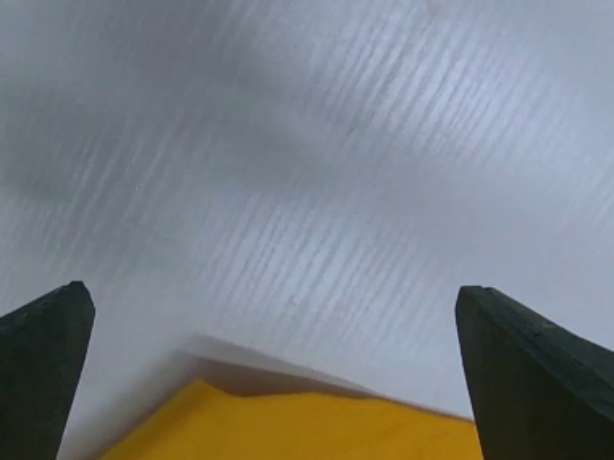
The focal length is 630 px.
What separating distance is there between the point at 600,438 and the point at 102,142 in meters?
0.14

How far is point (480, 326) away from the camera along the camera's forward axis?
0.13 m

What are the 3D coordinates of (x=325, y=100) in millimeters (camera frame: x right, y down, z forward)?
(5, -37, 179)

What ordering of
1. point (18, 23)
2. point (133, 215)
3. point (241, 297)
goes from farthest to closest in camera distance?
point (241, 297) > point (133, 215) > point (18, 23)

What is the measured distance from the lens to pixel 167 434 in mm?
215

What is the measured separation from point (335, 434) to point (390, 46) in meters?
0.14

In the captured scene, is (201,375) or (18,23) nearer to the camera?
(18,23)

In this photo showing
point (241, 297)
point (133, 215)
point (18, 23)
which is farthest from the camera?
point (241, 297)

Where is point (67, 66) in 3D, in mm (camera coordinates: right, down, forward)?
(-60, -41, 158)

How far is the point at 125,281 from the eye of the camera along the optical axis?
18.8 centimetres

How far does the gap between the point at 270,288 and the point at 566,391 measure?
121 mm

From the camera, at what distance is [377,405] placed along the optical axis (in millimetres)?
236

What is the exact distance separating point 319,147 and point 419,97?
0.03m

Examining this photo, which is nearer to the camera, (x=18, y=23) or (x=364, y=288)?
(x=18, y=23)

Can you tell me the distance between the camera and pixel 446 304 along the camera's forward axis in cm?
22.3

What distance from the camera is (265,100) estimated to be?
6.88 inches

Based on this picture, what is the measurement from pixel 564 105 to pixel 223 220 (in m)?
0.11

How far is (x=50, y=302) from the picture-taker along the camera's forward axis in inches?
5.07

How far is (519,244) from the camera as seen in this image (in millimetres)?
220

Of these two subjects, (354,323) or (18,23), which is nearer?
(18,23)

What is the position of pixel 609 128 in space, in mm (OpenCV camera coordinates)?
(100, -34, 208)

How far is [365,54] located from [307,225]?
0.05 m

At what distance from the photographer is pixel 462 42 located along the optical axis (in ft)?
0.60
